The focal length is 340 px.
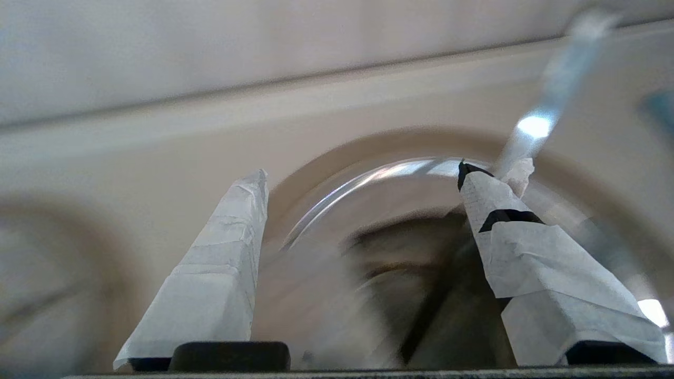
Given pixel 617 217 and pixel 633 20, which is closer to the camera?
pixel 617 217

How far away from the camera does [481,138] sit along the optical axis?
0.29m

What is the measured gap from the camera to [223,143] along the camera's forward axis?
0.31m

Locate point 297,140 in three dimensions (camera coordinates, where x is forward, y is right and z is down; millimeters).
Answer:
(307, -37, -45)

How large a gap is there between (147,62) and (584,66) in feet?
1.31

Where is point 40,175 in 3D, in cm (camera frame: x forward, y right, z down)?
(31.1, -27.7, -1.4)

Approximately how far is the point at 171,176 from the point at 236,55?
12.0cm

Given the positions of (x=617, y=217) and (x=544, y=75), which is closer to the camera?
(x=617, y=217)

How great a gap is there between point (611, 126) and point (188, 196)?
0.37m

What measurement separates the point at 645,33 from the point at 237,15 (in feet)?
1.21

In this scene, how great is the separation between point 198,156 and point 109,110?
0.10m

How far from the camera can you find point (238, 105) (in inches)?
12.17

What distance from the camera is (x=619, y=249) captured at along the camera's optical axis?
0.749ft

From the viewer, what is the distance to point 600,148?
28.0 centimetres

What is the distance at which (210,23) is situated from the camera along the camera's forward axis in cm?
26.6

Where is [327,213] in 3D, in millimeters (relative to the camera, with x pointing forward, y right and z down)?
(259, -9, 18)

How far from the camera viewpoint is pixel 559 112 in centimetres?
30.2

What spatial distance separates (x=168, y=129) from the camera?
0.32 m

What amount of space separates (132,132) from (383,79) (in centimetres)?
23.8

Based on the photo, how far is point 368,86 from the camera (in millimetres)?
312
